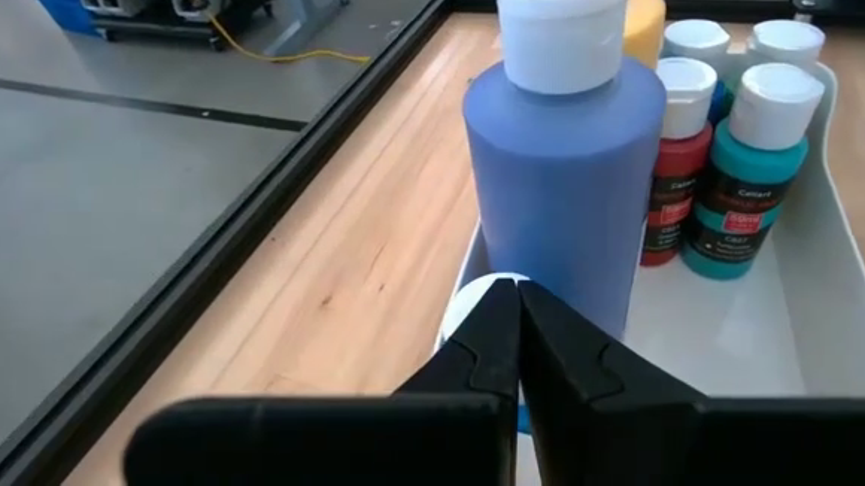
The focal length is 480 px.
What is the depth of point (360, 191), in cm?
31.3
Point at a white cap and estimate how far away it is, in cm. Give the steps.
Position in the image: (779, 91)
Endpoints: (754, 146), (792, 65)
Size in the image = sqrt((792 - 754)^2 + (146 - 65)^2) = 89 px
Physical size ≈ 3.2 cm
Depth = focal length * physical size / size in the image = 480 * 3.2 / 89 = 17.3 cm
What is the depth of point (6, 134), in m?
2.127
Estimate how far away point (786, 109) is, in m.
0.169
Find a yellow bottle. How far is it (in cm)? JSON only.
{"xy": [646, 3], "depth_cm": 14.6}
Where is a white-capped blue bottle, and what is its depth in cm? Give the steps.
Position in the image: (564, 105)
Endpoints: (465, 118), (656, 152)
Size in the image = sqrt((656 - 465)^2 + (152 - 118)^2) = 194 px
Physical size ≈ 4.6 cm
Depth = focal length * physical size / size in the image = 480 * 4.6 / 194 = 11.4 cm
